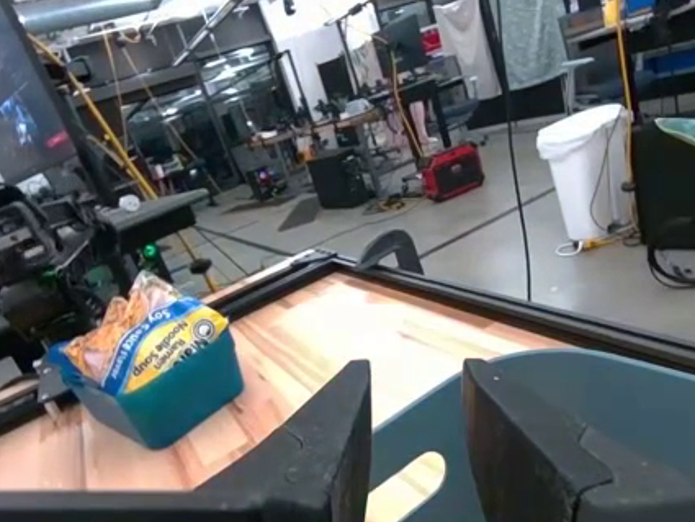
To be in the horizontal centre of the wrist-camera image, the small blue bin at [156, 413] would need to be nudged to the right.
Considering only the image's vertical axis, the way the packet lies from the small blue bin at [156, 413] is up.
